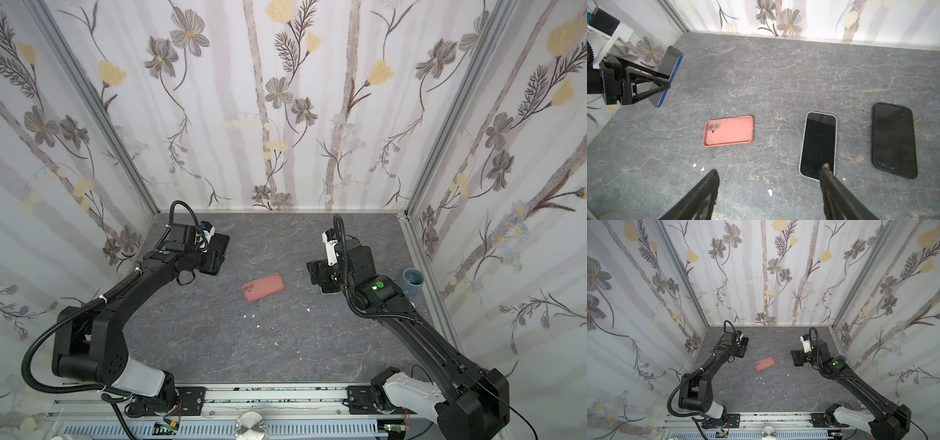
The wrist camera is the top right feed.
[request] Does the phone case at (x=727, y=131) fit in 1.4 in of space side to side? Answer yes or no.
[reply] No
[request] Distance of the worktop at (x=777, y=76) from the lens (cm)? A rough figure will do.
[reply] 42
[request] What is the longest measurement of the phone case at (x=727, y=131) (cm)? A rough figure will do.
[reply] 16
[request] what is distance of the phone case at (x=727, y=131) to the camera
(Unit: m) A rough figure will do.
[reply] 0.37
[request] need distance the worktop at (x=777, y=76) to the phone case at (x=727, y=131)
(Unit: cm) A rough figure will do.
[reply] 23
